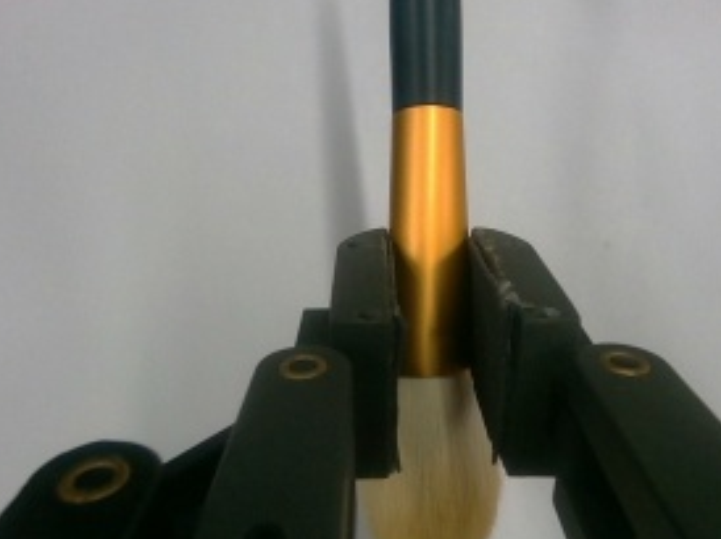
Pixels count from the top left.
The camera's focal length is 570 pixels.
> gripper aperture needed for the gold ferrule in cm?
1.1 cm.
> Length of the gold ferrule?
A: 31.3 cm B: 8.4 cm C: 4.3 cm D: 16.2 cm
C
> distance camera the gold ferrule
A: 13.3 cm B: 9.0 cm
B
